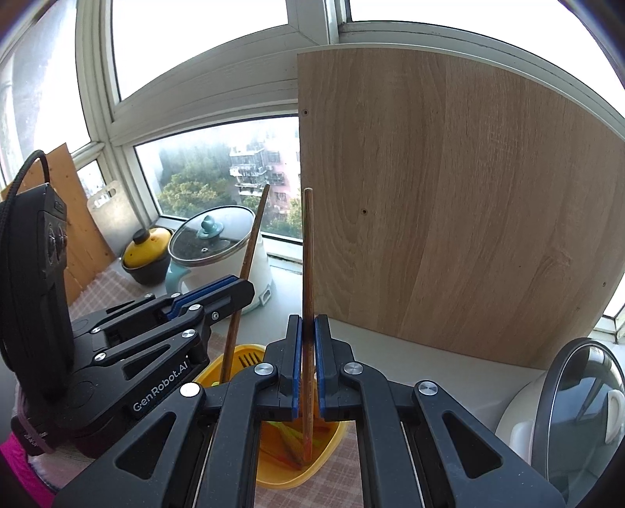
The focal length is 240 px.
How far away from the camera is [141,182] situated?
25.08 inches

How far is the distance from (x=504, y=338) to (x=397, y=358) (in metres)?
0.186

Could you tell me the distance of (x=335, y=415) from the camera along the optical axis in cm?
6.7

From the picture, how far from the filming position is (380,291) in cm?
33.9

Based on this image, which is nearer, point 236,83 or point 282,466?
point 282,466

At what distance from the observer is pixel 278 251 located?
54.6cm

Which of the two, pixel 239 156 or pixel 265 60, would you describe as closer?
pixel 265 60

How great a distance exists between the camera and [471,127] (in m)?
0.177

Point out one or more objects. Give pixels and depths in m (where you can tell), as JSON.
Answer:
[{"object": "yellow container", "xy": [312, 465]}, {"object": "fork", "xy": [248, 359], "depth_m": 0.240}]

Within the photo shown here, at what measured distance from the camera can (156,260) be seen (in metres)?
0.472

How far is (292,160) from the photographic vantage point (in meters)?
0.418

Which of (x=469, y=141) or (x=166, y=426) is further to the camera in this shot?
(x=469, y=141)

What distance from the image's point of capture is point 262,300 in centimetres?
44.2

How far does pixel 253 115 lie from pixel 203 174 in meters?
0.257

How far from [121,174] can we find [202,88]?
51.8 cm

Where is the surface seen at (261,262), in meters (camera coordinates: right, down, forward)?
(-0.082, 0.004, 0.417)

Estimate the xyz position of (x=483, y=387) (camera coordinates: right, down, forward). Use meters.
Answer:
(0.283, 0.205, 0.270)

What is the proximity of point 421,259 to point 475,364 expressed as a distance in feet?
0.736
